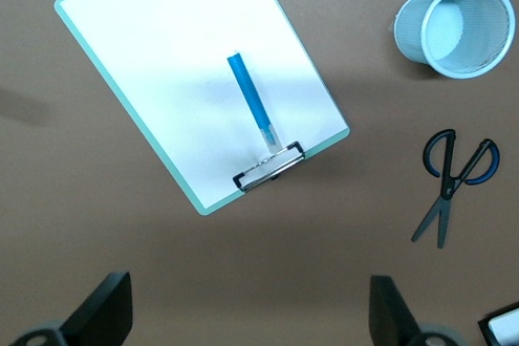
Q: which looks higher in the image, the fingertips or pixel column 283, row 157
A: pixel column 283, row 157
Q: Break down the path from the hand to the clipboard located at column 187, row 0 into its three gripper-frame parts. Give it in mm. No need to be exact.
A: 93 millimetres to the left; 181 millimetres up; 320 millimetres forward
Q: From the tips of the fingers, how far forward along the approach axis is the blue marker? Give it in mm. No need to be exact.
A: 321 millimetres
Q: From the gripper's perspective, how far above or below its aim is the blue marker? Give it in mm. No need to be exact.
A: 77 millimetres up
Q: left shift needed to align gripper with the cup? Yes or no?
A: no
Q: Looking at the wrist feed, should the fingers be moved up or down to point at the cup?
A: up
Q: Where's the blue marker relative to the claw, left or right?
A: left
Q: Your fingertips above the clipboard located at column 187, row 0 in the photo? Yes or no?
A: no
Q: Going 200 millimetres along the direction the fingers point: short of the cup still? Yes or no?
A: yes
